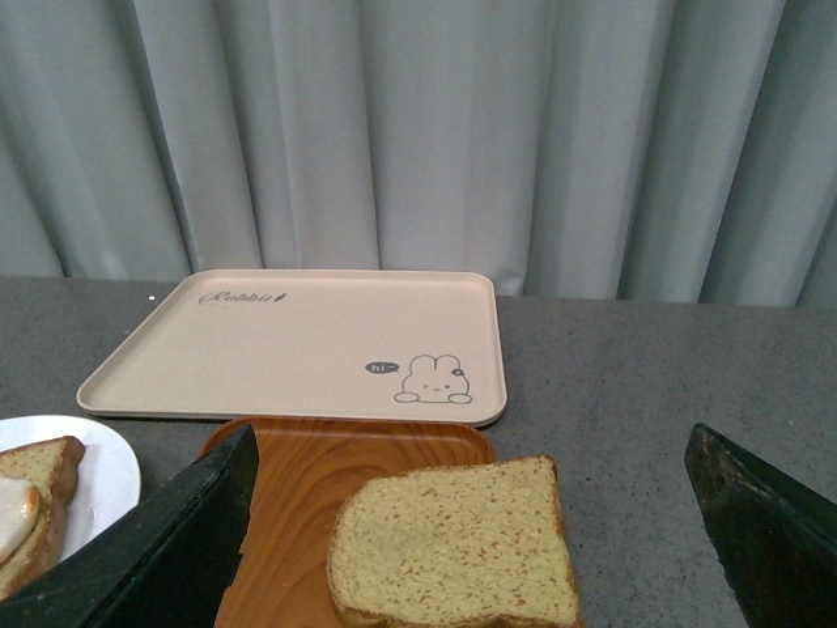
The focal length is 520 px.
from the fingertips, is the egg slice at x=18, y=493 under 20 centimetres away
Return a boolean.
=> false
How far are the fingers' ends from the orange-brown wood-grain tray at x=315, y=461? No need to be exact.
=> 13 inches
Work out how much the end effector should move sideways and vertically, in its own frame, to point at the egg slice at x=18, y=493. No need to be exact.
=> 10 inches left, 7 inches down
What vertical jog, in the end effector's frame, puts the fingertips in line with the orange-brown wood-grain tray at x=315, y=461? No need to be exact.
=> 9 inches down
